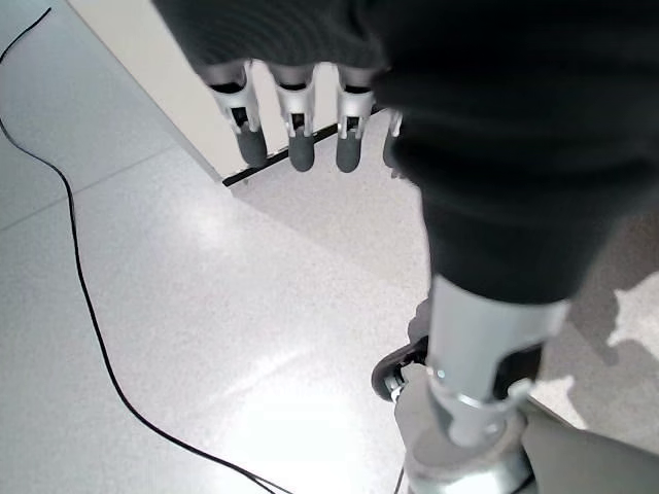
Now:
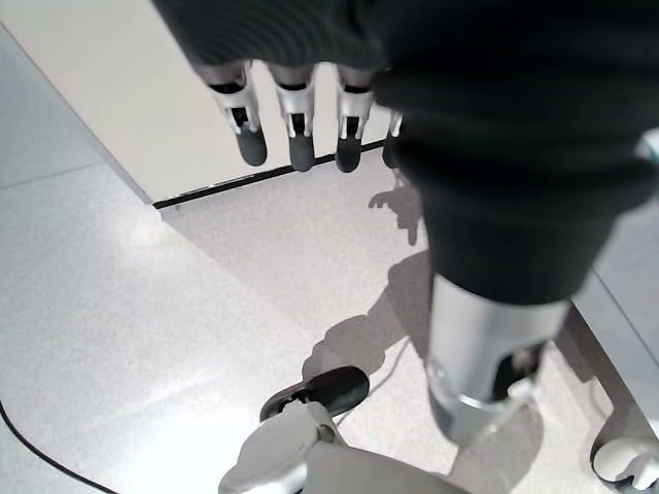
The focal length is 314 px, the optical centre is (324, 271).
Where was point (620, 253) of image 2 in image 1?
out of view
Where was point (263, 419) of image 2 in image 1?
[376, 384]
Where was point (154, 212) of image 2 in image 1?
[225, 190]
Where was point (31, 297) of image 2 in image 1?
[129, 289]
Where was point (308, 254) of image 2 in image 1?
[391, 208]
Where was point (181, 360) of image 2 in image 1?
[281, 333]
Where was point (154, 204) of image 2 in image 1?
[224, 181]
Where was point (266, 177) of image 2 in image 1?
[331, 133]
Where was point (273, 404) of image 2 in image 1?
[386, 369]
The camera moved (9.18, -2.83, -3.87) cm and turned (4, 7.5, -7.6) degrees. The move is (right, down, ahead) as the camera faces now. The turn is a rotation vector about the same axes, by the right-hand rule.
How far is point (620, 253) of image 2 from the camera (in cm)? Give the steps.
Same point in image 1: out of view, so can't triangulate
Estimated depth: about 44.9 cm
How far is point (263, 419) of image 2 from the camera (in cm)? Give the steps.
Same point in image 1: (376, 384)
Lens distortion: small
Corrected for the turn = (376, 384) rotated by (-4, -7.5, 7.6) degrees = (318, 411)
Disparity in x = 318 - 263 = 55 px
Pixels from centre = 318 - 324 = -6 px
Depth = (focal length * move right - pixels from centre * move ahead) / disparity = (314 * 9.18 - (-6) * (-3.87)) / 55 = (2882.52 - 23.22) / 55 = 2859.3 / 55 = 52.0 cm
